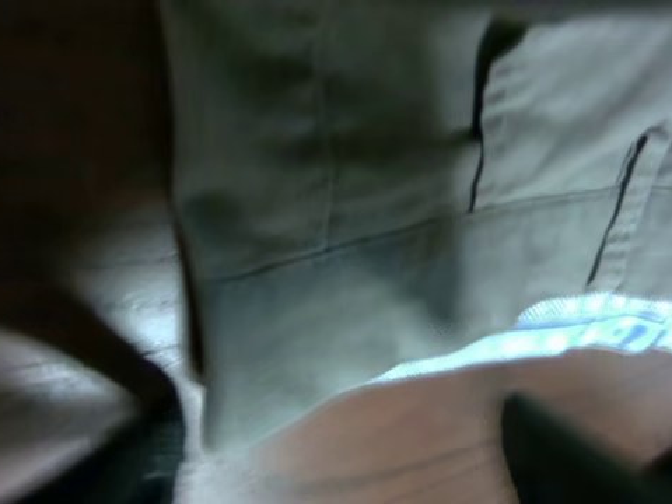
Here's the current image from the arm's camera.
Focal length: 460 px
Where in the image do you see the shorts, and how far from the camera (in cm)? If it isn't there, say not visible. (353, 167), 8.7 centimeters
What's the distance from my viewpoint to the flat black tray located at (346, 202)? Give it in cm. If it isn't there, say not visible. not visible
